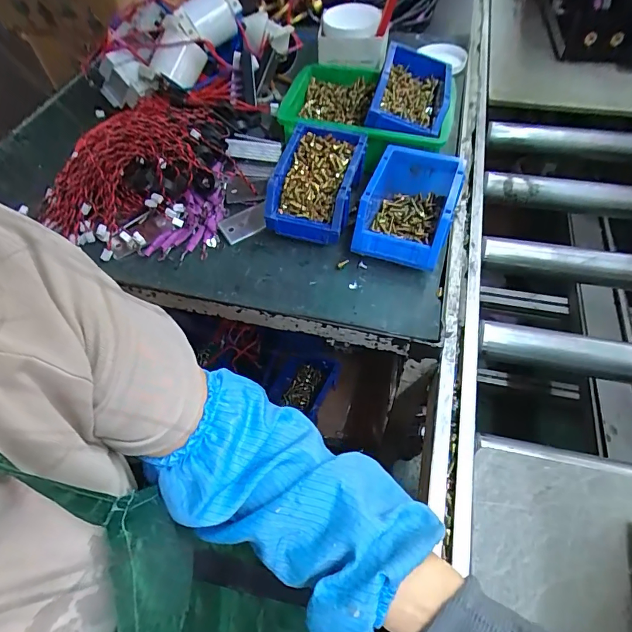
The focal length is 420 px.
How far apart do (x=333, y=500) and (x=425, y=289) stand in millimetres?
308

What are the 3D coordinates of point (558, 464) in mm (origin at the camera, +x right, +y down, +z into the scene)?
(239, 146, 409)

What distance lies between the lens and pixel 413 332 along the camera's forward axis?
47.4 cm

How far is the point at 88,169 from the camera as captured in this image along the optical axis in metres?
0.542

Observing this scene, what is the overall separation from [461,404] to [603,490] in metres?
0.146

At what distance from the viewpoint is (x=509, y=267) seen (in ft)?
2.012

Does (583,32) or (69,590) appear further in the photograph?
(583,32)

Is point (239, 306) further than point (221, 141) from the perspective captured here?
No

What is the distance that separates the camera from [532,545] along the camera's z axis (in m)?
0.373

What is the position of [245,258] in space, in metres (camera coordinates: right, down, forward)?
(-0.093, -0.075, 0.549)

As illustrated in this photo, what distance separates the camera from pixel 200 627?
0.358 metres

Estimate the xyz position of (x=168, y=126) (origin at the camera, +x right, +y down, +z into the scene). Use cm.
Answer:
(-21.3, -27.3, 60.0)

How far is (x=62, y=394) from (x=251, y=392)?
141mm

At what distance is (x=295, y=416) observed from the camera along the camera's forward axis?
0.342m

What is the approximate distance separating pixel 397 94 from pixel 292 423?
1.812 ft

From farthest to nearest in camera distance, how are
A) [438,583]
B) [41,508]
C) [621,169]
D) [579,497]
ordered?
[621,169] > [579,497] > [438,583] > [41,508]

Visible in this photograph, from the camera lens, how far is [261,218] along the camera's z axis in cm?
58.6

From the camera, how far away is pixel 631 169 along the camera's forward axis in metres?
0.813

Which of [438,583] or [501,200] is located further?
[501,200]

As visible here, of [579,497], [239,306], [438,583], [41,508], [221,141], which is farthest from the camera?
[221,141]

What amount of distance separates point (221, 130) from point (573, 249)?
557mm

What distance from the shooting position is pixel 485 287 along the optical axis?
2.809ft
